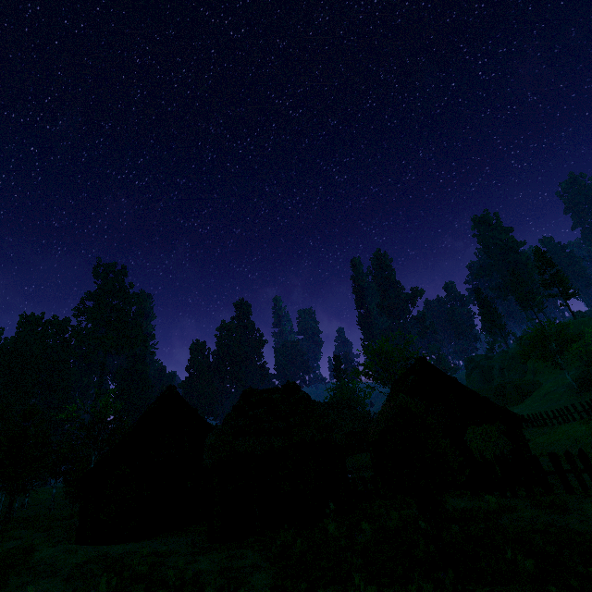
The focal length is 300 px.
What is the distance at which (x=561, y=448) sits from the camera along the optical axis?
931 inches

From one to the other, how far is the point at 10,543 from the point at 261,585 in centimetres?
2069

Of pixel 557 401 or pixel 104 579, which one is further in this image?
pixel 557 401

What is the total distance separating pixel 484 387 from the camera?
5950 cm

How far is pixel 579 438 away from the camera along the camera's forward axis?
22891mm

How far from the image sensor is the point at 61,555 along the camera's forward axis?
36.2 feet

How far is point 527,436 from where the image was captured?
27.5 m

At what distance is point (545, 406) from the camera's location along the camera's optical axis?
40.8 metres

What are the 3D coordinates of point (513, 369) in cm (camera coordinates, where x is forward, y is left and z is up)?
(6103, -4492, -1516)

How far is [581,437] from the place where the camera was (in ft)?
75.6

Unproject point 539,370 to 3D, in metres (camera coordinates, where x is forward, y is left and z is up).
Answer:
(55.53, -45.73, -13.97)

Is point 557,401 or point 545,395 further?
point 545,395

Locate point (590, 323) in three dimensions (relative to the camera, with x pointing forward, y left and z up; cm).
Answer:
(5169, -5145, -476)

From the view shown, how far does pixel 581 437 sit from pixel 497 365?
46944 millimetres

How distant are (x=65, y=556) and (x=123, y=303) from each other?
78350mm

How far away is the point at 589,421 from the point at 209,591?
30.9m

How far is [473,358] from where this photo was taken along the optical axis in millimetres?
74062

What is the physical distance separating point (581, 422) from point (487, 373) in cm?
4742

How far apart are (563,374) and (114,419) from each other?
234ft

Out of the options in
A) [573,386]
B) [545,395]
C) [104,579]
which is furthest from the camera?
[545,395]

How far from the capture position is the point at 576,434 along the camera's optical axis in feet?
77.7

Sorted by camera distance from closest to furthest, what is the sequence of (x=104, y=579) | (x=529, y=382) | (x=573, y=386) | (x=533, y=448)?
(x=104, y=579) < (x=533, y=448) < (x=573, y=386) < (x=529, y=382)

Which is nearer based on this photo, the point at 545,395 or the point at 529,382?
the point at 545,395
